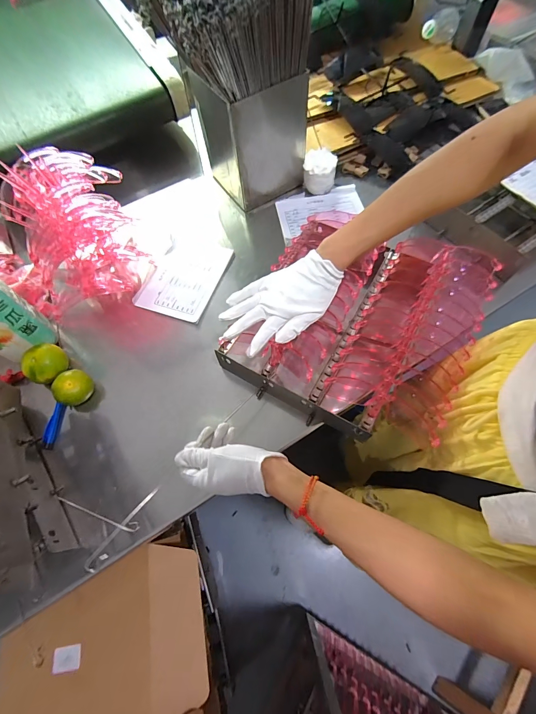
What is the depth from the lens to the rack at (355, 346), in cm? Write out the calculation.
Opposite edges: (214, 350), (437, 435)
True size across the view ≈ 36.2 cm
Size in the image = sqrt((437 - 214)^2 + (435 - 350)^2) = 239 px
Focal length ≈ 320 px
Distance = focal length * true size / size in the image = 320 * 36.2 / 239 = 48.5 cm
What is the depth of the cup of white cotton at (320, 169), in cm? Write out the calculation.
Opposite edges: (320, 148), (320, 195)
True size across the view ≈ 9.9 cm
Size in the image = 195 - 148 = 47 px
Distance = focal length * true size / size in the image = 320 * 9.9 / 47 = 67.4 cm
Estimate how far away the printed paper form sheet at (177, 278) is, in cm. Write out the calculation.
Opposite edges: (204, 243), (164, 316)
True size across the view ≈ 16.0 cm
Size in the image = sqrt((204 - 164)^2 + (316 - 243)^2) = 83 px
Distance = focal length * true size / size in the image = 320 * 16.0 / 83 = 61.7 cm
